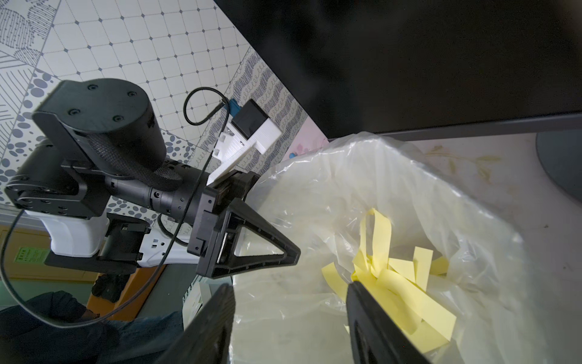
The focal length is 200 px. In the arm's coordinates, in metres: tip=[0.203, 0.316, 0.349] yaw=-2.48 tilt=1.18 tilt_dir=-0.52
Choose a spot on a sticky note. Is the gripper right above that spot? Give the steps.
Sticky note: pixel (423, 254)
Spot straight below the gripper: (403, 307)
Offset right in the picture ≈ 0.030 m
Offset up in the picture ≈ 0.040 m
Picture right, in the arm's axes = (cos(yaw), sin(yaw)) = (cos(-2.48), sin(-2.48)) = (-0.789, -0.614)
Picture up, in the arm's axes = (-sin(yaw), cos(yaw)) = (0.614, -0.789)
Move = offset right × picture right + offset up × picture up = 0.030 × (-0.789, -0.614) + 0.040 × (0.614, -0.789) = (0.001, -0.050) m
Target = tip + move = (0.203, 0.316) + (0.001, -0.050) = (0.204, 0.266) m
Distance to move = √(0.001² + (-0.050)²) = 0.050 m
Lined up (within 0.02 m)? 0.050 ≥ 0.02, so no
